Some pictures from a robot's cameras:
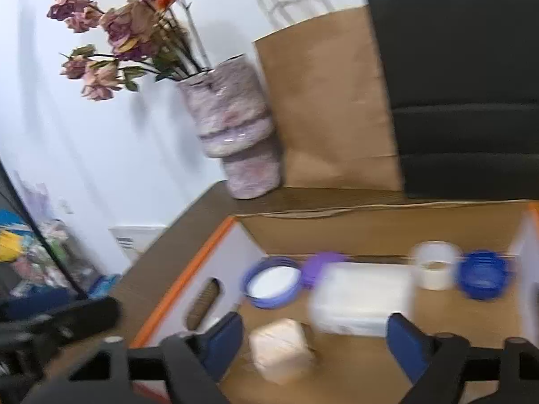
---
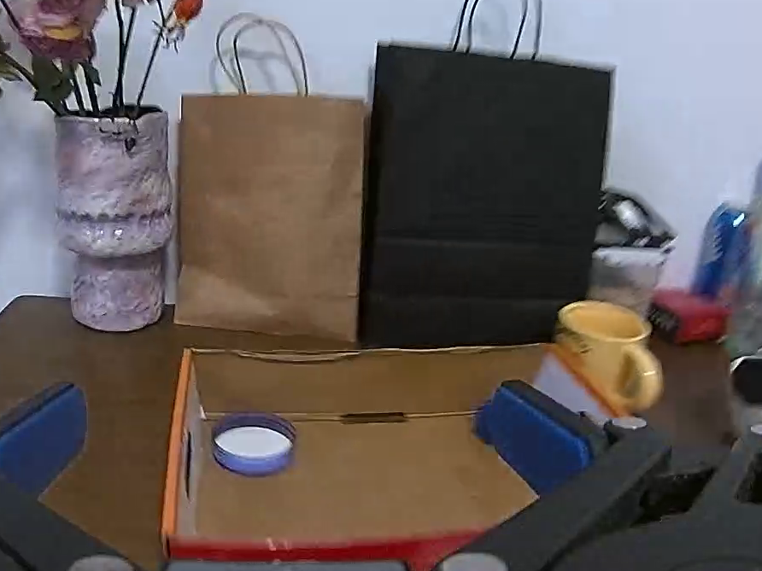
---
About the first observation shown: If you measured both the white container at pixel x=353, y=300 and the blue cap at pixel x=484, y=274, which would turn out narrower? The blue cap
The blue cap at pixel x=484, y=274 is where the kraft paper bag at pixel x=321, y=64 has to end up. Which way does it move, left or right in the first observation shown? Right
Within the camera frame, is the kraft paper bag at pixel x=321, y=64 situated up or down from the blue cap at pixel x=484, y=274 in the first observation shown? Up
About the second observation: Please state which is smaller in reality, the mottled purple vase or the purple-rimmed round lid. The purple-rimmed round lid
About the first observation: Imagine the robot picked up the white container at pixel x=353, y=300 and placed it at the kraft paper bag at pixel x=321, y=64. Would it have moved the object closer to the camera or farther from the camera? Farther
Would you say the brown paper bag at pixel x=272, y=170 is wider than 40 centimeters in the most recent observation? No
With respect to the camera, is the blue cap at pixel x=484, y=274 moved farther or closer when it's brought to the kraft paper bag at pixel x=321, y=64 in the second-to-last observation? Farther
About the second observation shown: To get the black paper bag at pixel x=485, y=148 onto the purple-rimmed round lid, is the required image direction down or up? Down
